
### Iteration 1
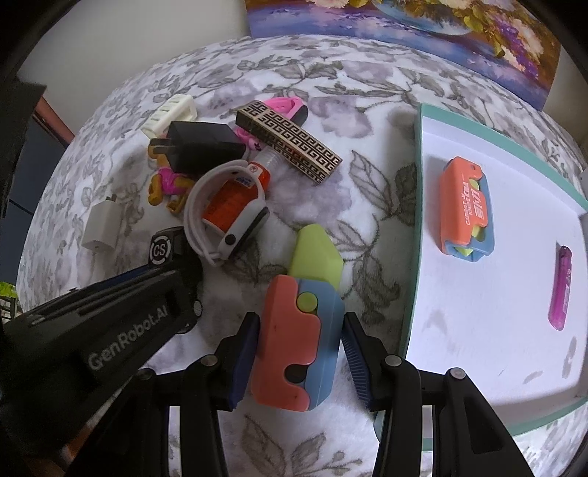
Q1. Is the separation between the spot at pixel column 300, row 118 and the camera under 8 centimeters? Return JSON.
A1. {"estimate": false}

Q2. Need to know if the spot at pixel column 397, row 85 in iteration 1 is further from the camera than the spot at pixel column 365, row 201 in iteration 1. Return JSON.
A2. {"estimate": true}


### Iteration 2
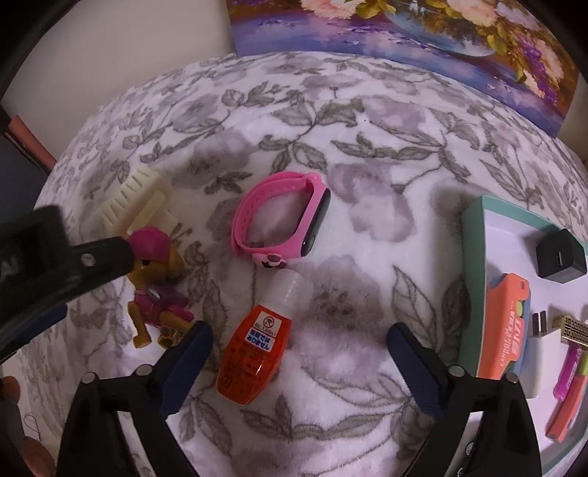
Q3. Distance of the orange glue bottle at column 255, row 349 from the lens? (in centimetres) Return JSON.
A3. {"estimate_cm": 10.1}


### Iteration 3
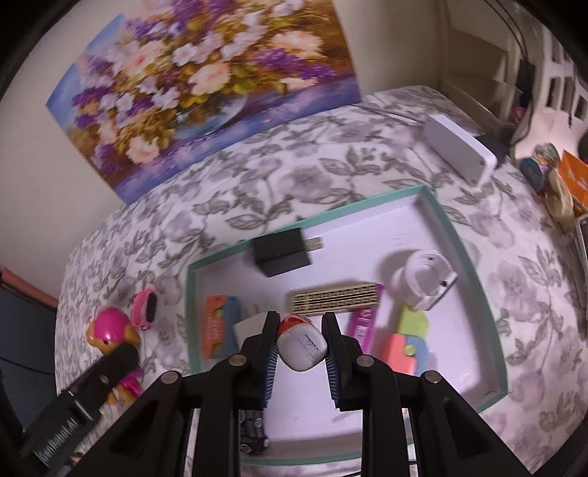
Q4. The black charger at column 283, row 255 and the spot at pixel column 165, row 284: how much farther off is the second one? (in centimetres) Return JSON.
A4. {"estimate_cm": 8.3}

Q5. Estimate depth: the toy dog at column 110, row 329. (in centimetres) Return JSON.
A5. {"estimate_cm": 10.9}

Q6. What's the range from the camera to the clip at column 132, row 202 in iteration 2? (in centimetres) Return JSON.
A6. {"estimate_cm": 10.9}

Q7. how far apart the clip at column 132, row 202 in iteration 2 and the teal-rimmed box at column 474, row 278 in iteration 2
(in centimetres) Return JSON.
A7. {"estimate_cm": 20.6}

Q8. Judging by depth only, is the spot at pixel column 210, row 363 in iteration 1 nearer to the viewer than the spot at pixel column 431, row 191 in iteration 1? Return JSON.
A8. {"estimate": true}

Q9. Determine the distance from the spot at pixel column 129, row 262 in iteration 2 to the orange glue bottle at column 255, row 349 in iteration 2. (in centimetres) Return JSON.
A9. {"estimate_cm": 7.3}

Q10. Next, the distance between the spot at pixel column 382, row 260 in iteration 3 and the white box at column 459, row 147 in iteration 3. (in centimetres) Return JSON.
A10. {"estimate_cm": 18.6}

